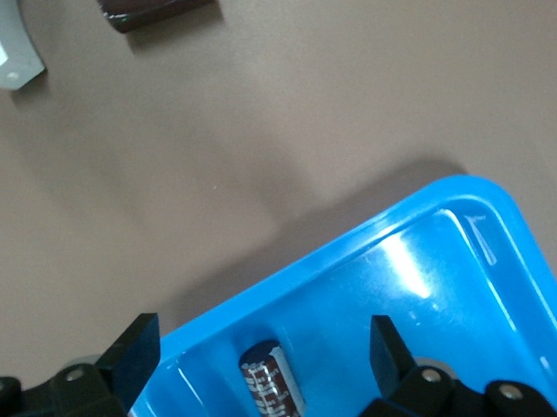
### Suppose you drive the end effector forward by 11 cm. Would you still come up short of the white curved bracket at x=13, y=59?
no

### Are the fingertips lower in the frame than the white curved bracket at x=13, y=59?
yes

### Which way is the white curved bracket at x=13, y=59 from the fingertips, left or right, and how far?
5.8 in left

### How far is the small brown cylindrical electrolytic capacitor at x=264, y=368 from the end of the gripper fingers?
2.7 in

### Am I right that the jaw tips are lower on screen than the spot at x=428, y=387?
no

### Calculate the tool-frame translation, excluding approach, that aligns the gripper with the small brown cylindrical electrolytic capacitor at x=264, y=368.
0.1 in left, 1.8 in down

